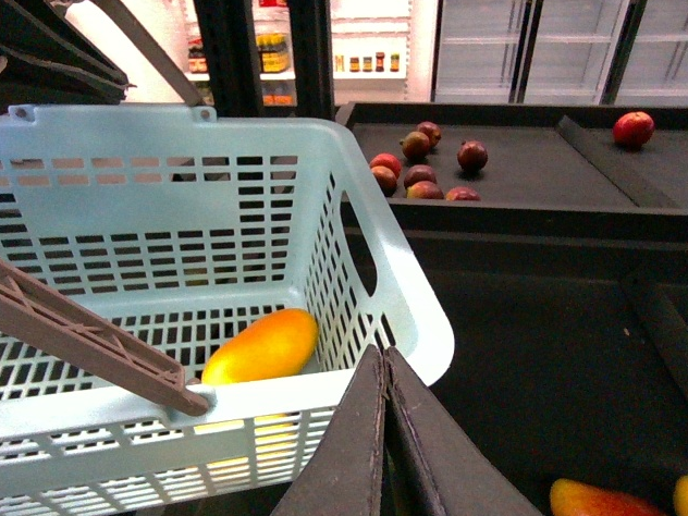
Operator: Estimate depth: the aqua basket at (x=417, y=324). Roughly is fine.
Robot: Roughly 9 inches from the viewpoint.
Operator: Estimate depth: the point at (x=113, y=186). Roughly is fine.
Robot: Roughly 15 inches from the viewpoint.
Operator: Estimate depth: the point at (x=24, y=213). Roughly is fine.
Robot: Roughly 15 inches from the viewpoint.
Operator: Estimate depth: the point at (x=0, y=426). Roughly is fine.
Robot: Roughly 6 inches from the viewpoint.
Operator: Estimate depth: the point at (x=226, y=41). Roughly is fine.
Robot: Roughly 29 inches from the viewpoint.
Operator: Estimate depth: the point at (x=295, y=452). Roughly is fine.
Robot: Roughly 10 inches from the viewpoint.
